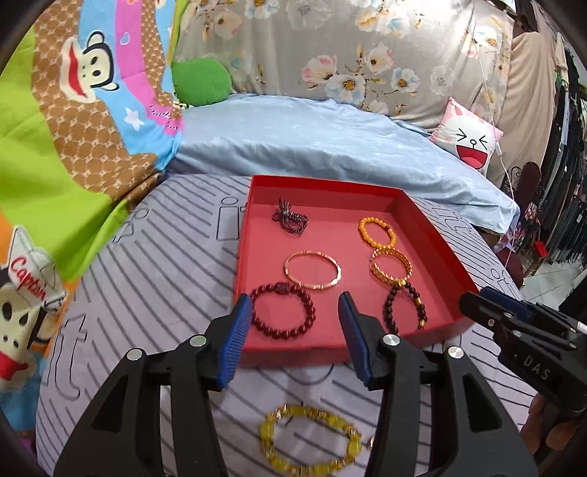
distance from camera to the surface at (393, 323)? -> 19.4 centimeters
what depth is the red tray at pixel (437, 235) at
Not visible? Then just say none. -> 25.0 centimeters
